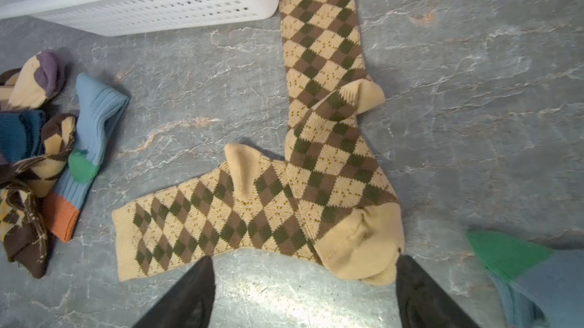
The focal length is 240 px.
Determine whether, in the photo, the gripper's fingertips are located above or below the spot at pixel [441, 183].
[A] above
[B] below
[B]
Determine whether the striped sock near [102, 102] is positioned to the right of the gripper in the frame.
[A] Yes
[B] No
[B]
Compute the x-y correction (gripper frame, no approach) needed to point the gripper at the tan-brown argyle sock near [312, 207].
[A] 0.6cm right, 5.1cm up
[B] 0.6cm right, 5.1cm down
[B]
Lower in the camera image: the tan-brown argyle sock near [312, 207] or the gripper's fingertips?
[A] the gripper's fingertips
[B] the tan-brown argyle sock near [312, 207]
[A]
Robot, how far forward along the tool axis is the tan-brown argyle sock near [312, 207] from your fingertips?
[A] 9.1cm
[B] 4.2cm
[A]
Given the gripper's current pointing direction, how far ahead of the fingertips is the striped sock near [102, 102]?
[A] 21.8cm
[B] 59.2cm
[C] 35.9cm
[A]
